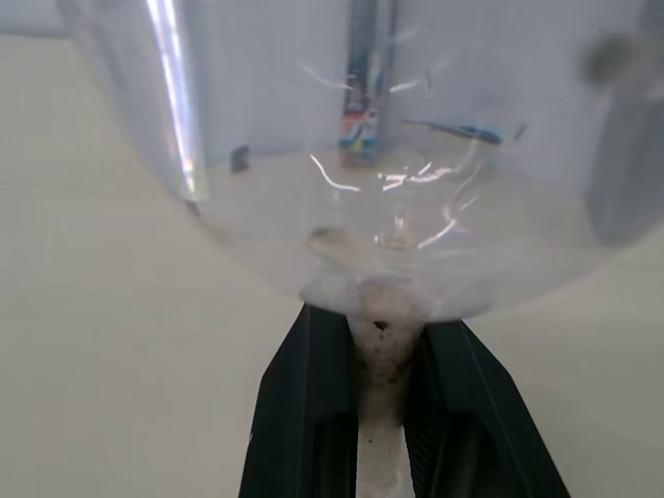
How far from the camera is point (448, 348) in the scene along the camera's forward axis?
6.7 cm

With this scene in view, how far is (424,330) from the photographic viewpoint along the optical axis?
0.227ft

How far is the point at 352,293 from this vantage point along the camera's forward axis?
0.073 m

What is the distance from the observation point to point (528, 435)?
6.0 cm

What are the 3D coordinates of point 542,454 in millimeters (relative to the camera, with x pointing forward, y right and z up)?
(59, 31, -29)

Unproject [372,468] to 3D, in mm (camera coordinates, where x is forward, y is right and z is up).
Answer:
(82, 9, -44)

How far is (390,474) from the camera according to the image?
0.277ft

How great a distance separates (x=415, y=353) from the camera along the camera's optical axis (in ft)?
0.231

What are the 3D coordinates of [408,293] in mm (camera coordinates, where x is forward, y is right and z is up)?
(70, 14, -7)

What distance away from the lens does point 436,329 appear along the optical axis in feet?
0.227

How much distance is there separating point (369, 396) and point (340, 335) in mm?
14

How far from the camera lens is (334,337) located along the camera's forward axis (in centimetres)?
6.7

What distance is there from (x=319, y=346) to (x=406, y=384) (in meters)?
0.019

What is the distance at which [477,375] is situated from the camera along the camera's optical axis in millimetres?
64
